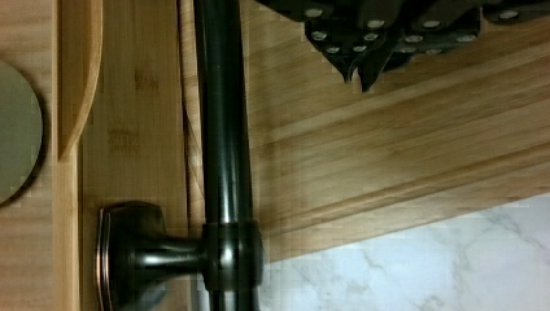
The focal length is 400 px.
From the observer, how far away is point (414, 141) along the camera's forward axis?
0.229m

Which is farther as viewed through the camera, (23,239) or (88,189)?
(23,239)

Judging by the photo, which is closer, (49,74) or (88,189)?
(88,189)

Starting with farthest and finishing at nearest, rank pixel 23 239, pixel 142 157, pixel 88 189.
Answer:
1. pixel 23 239
2. pixel 142 157
3. pixel 88 189

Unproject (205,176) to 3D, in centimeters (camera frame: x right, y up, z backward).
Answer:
(-3.4, -1.2, -18.2)

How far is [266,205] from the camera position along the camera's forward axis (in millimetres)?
245

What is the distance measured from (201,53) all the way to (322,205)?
0.365ft

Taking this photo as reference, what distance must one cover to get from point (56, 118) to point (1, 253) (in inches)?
6.47

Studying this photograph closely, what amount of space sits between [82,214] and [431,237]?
18.4 cm

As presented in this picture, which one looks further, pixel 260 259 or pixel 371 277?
pixel 371 277

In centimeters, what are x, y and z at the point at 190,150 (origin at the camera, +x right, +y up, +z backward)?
(-5.9, 0.0, -25.9)

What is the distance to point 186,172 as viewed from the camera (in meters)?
0.256

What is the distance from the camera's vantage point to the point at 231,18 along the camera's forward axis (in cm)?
18.9

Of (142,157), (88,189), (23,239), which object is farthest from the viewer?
(23,239)

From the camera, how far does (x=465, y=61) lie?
0.227 m

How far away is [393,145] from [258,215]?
9.1cm

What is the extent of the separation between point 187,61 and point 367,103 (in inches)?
4.77

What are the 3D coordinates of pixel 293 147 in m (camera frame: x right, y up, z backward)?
(0.008, 0.003, -0.245)

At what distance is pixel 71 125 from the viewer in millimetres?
169

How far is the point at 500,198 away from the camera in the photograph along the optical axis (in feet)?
0.712

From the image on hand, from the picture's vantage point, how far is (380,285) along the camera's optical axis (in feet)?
0.779

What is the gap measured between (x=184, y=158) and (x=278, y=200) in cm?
6.5

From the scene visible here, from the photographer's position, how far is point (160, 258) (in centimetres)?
17.3
